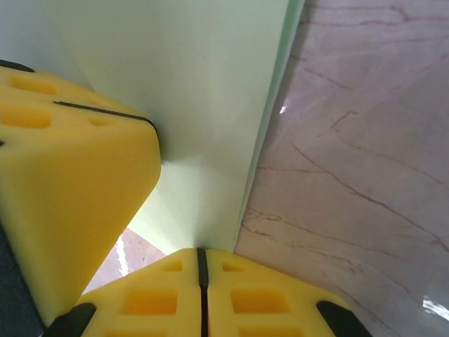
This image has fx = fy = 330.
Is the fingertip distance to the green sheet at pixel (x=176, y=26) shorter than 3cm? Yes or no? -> no
